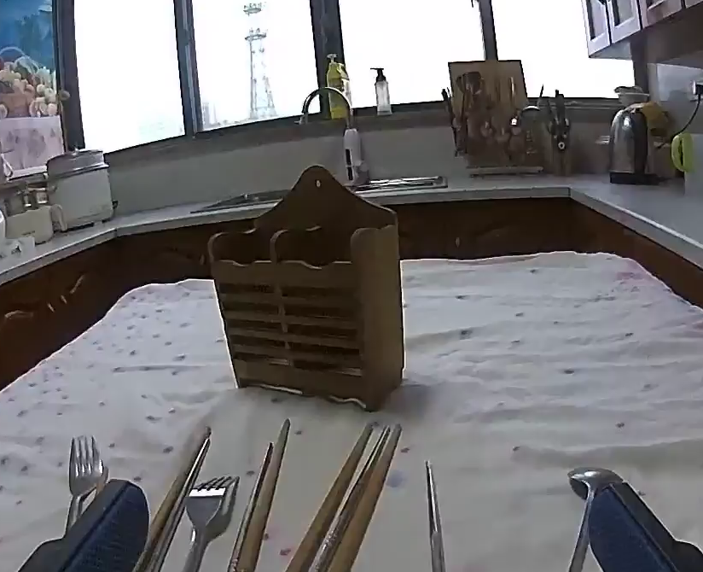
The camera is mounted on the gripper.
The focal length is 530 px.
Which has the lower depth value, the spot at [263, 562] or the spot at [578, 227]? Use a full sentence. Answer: Between the spot at [263, 562] and the spot at [578, 227], the one more in the foreground is the spot at [263, 562].
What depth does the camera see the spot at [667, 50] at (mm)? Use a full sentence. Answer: The spot at [667, 50] is at a depth of 1482 mm.
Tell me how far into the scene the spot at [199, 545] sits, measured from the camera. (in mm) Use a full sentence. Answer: From the look of it, the spot at [199, 545] is 263 mm from the camera.
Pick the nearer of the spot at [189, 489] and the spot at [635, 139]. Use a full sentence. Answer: Checking the spot at [189, 489] against the spot at [635, 139], the one with less depth is the spot at [189, 489].
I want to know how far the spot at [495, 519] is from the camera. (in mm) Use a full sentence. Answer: Along the camera's viewing axis, the spot at [495, 519] is 261 mm out.
